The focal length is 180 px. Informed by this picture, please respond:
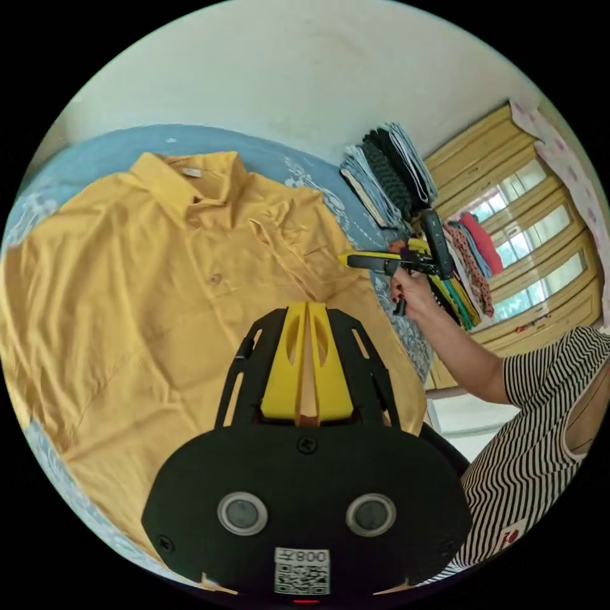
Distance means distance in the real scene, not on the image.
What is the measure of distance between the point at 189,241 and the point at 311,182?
1.564 ft

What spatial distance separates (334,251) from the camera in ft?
1.277

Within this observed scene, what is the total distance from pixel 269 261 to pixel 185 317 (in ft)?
0.509

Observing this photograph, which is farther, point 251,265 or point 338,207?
point 338,207

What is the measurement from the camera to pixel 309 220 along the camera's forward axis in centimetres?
38.4

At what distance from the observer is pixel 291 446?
0.151ft

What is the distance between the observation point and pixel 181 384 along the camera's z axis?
5.91 inches

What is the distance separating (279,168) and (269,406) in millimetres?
590

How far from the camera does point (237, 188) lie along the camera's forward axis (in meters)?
0.266

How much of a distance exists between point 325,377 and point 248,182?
0.402 m

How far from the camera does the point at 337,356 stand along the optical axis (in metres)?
0.083

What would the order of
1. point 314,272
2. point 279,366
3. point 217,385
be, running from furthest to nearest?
point 314,272 > point 217,385 > point 279,366

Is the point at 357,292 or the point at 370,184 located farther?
the point at 370,184

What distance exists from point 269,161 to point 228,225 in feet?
1.144

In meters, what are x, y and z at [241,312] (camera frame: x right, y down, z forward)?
(-0.087, 0.004, 0.223)

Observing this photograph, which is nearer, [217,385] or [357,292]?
[217,385]

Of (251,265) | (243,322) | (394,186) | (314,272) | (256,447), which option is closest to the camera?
(256,447)

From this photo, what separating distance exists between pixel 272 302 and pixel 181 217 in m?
0.197

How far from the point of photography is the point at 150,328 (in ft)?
0.481

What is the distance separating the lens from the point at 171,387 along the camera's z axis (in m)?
0.143

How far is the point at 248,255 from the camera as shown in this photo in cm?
26.2

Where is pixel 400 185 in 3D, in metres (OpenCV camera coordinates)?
(0.381, -0.509, 0.572)

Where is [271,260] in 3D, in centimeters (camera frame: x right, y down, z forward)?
(-6.1, -8.1, 28.3)
